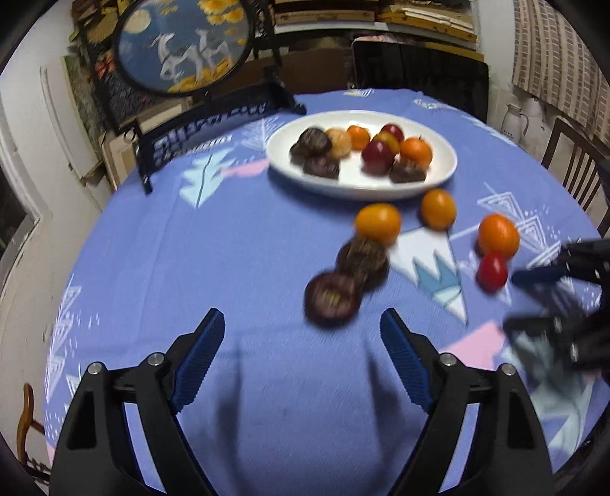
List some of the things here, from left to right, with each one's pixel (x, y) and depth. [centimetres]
- pale yellow fruit: [341, 140]; 27.5 cm
- white oval plate: [352, 183]; 25.5 cm
- orange fruit: [360, 136]; 28.7 cm
- orange fruit: [381, 222]; 18.2 cm
- orange fruit: [388, 138]; 26.2 cm
- orange fruit: [416, 150]; 24.0 cm
- orange fruit: [438, 210]; 18.8 cm

